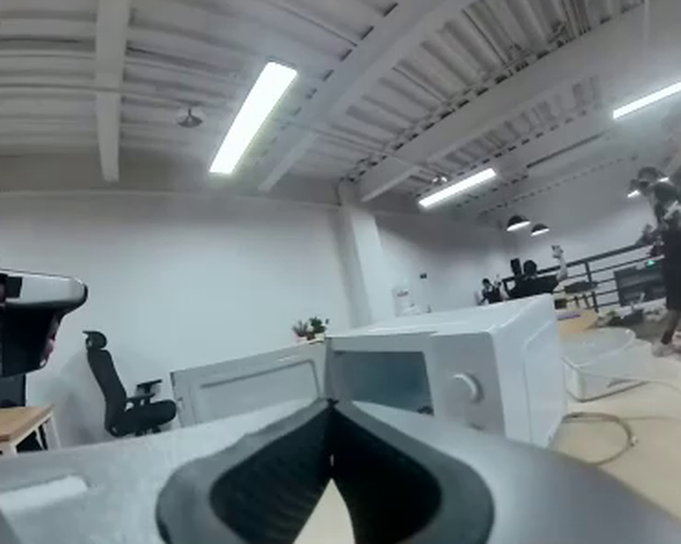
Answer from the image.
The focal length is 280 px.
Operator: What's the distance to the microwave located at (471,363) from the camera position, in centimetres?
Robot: 30 cm
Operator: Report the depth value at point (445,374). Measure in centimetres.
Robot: 33 cm
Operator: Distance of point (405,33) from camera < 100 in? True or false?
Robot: True
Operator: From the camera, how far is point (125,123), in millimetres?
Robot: 1820 mm
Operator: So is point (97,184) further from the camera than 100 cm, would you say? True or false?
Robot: True
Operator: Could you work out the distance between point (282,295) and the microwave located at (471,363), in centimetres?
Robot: 294 cm
